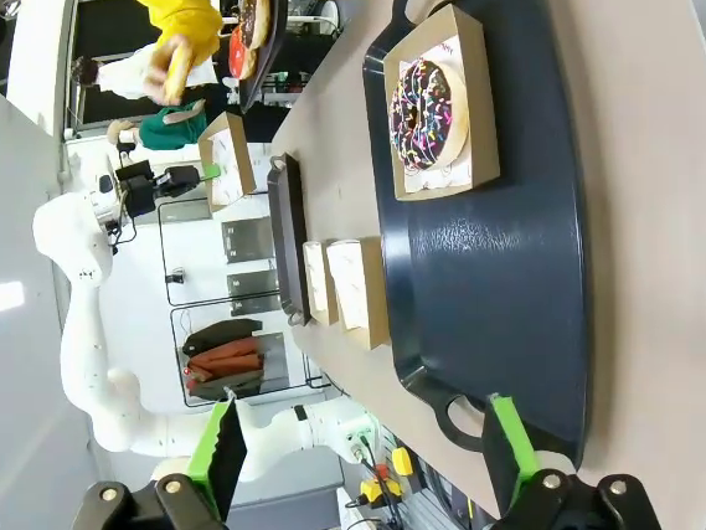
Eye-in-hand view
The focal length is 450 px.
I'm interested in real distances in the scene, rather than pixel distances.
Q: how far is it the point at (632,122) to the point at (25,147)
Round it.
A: Approximately 442 centimetres.
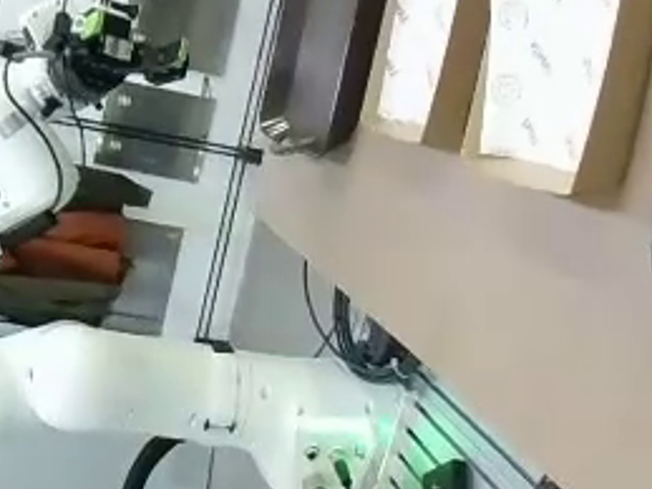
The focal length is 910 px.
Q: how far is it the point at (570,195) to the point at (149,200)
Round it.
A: Approximately 393 centimetres.
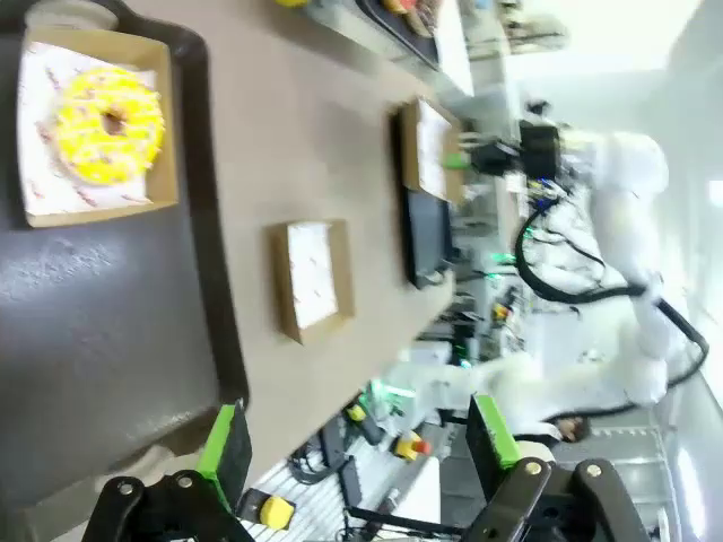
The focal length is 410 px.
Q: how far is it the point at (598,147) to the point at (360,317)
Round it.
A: Approximately 45 centimetres.
